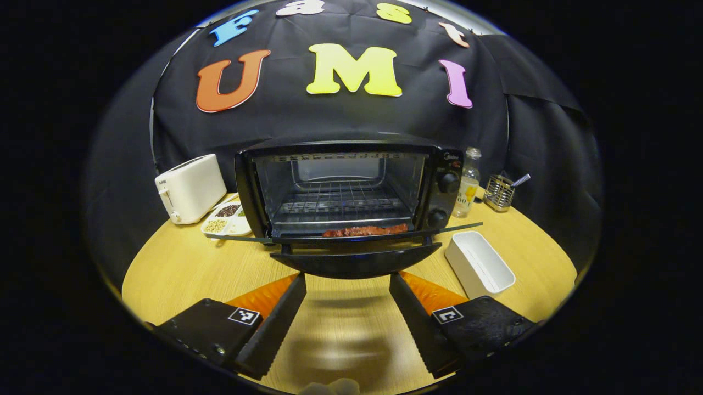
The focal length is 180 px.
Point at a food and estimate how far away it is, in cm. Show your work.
Position in the image: (369, 231)
Endpoints: (322, 234), (407, 227)
Size in the image = sqrt((407 - 322)^2 + (234 - 227)^2) = 85 px
Physical size ≈ 13.6 cm
Distance = focal length * physical size / size in the image = 180 * 13.6 / 85 = 28.8 cm
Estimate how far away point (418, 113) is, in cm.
52.9
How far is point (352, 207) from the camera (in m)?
0.32
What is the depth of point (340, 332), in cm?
14.8
